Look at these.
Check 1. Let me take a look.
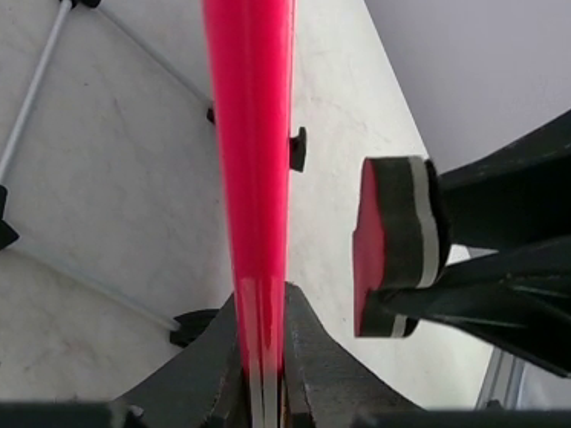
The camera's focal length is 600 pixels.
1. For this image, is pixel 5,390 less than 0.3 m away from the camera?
yep
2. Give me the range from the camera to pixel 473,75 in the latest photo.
about 0.767 m
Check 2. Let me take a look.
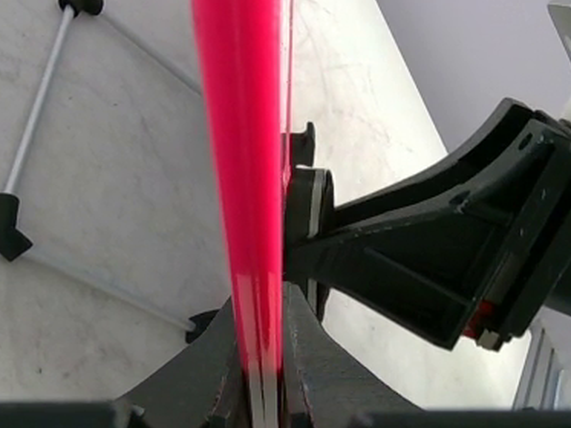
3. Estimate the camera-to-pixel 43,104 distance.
about 0.265 m
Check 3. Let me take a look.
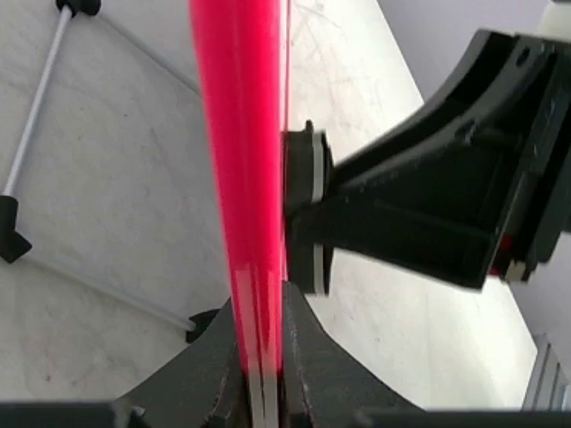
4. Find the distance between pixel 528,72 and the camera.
about 0.228 m
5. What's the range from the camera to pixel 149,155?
about 0.308 m
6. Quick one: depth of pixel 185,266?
about 0.299 m
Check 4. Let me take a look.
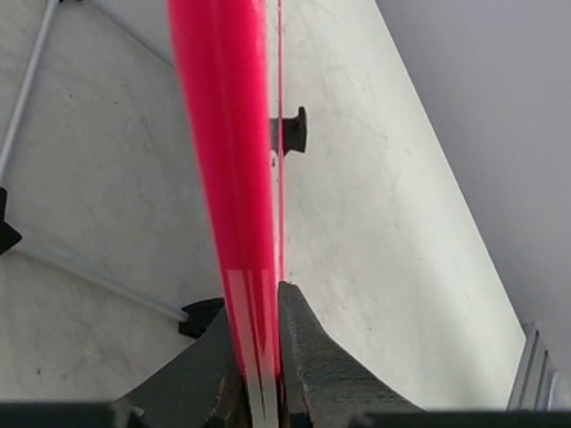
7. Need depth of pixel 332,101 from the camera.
about 0.531 m
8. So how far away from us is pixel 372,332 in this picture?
about 0.436 m
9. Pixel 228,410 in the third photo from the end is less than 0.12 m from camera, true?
yep
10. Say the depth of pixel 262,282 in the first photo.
about 0.083 m
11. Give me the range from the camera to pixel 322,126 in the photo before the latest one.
about 0.495 m
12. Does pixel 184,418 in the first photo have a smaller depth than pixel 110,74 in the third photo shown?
yep
